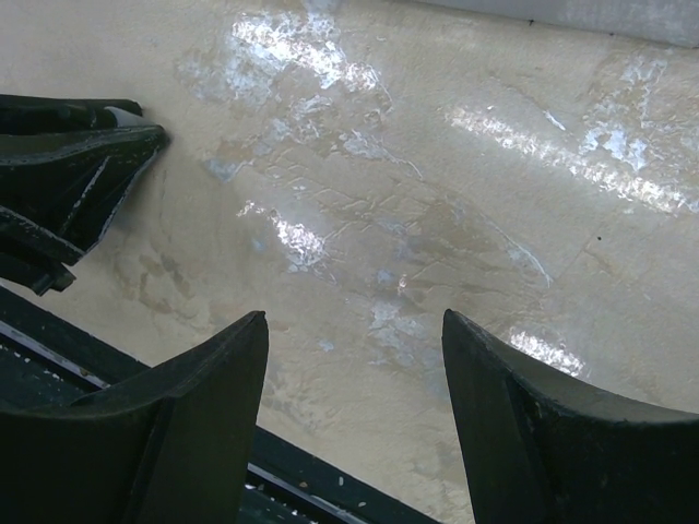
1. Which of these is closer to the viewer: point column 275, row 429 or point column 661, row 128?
point column 661, row 128
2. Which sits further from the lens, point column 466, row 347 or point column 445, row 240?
point column 445, row 240
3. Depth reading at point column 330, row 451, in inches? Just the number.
10.3
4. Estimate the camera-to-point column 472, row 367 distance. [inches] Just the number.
4.3
